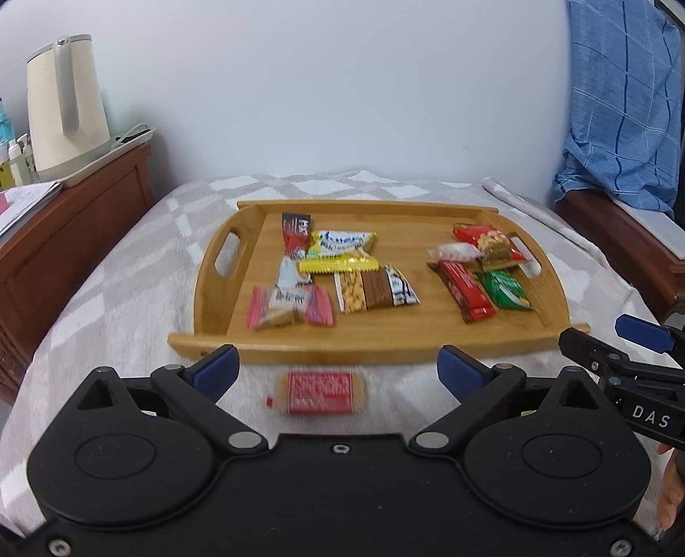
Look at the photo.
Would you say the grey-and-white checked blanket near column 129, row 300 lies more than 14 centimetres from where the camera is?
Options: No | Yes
Yes
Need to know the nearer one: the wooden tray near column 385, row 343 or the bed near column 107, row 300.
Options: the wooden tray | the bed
the wooden tray
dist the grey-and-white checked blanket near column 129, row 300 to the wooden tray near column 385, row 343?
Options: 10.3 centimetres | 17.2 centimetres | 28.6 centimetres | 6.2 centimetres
28.6 centimetres
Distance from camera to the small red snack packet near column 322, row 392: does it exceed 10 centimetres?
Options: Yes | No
Yes
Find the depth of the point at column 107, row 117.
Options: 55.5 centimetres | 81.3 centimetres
55.5 centimetres
